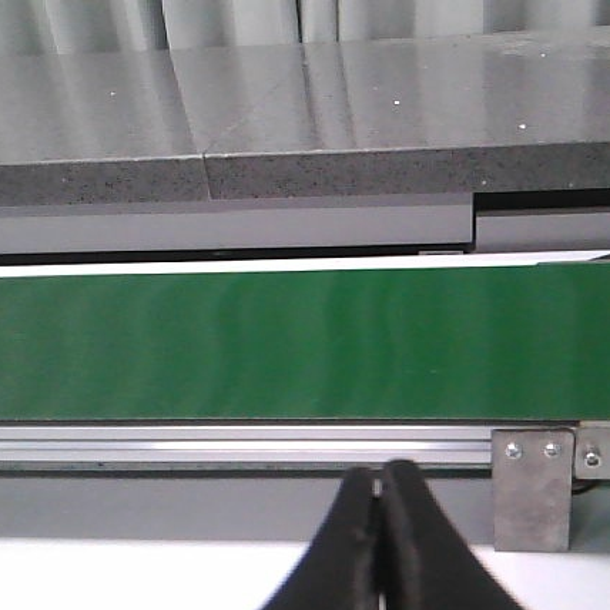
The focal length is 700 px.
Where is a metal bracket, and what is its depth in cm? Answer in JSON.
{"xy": [532, 459], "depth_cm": 30.0}
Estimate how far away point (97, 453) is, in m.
0.32
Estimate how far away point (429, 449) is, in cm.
30.6
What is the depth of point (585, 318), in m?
0.37
